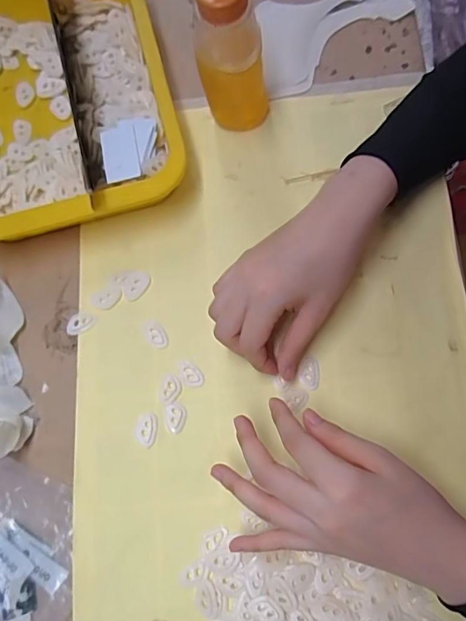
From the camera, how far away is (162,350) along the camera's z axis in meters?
0.372

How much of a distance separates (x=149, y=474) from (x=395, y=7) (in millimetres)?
474

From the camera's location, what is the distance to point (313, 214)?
0.335 metres

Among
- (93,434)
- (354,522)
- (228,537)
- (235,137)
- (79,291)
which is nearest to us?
(354,522)

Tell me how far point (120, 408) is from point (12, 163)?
24.5cm

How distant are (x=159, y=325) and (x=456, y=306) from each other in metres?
0.240

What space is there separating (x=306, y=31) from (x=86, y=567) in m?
0.499

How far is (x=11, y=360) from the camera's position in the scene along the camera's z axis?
37.4 centimetres

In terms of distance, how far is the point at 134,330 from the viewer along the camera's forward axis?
382mm

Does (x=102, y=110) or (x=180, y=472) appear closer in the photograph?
(x=180, y=472)

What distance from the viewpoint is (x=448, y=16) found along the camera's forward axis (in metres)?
0.816

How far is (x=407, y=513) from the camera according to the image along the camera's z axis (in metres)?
0.245

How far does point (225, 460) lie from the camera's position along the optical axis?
0.336m

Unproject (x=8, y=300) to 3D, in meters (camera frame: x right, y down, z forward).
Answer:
(-0.183, -0.005, 0.395)

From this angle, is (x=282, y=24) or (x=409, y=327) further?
(x=282, y=24)

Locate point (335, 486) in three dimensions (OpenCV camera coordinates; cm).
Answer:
(5.8, 10.1, 24.4)

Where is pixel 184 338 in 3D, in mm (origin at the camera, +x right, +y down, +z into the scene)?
(-38, 25, 375)

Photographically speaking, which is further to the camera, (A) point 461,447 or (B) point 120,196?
(B) point 120,196

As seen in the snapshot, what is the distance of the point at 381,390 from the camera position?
1.120ft

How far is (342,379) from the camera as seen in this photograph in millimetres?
348

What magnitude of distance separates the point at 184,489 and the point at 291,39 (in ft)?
1.362

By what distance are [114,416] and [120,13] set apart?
0.376 meters

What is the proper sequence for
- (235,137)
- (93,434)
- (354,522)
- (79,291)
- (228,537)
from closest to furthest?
(354,522)
(228,537)
(93,434)
(79,291)
(235,137)
